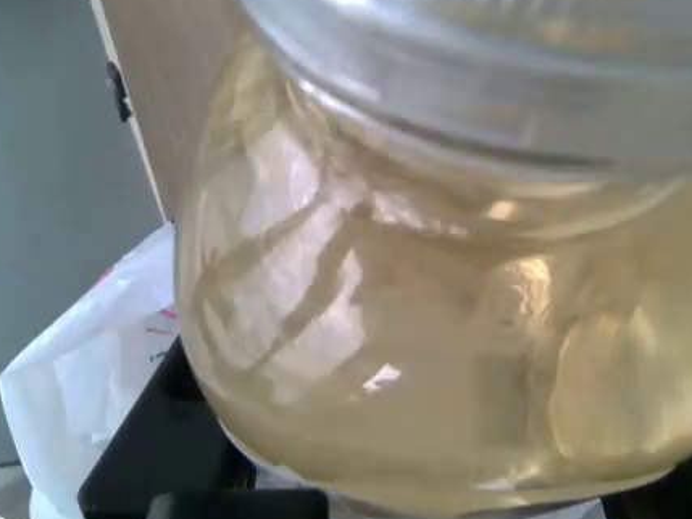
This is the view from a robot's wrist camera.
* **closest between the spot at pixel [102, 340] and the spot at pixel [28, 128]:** the spot at pixel [102, 340]
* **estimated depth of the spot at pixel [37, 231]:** 107.4 cm
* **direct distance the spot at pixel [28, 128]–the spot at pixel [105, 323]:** 119.1 cm
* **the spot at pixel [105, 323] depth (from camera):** 23.7 cm
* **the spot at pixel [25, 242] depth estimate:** 105.8 cm
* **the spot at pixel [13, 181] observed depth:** 112.7 cm
